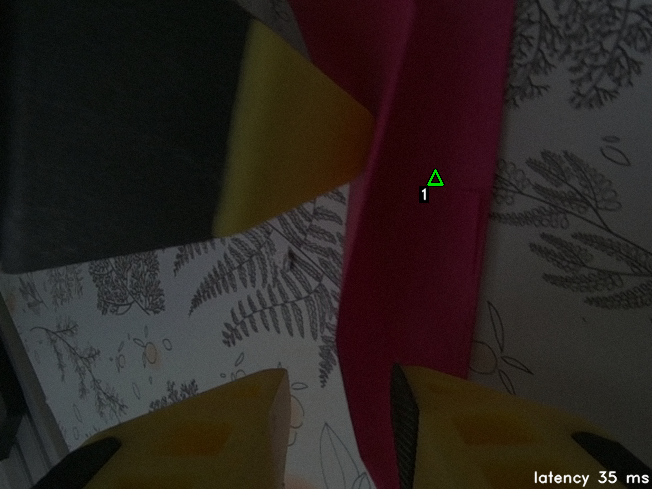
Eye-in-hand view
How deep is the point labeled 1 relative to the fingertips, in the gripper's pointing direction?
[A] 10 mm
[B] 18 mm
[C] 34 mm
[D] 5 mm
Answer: [C]
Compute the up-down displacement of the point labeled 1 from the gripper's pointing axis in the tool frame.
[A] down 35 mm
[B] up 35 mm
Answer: [B]
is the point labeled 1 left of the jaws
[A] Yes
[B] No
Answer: [B]
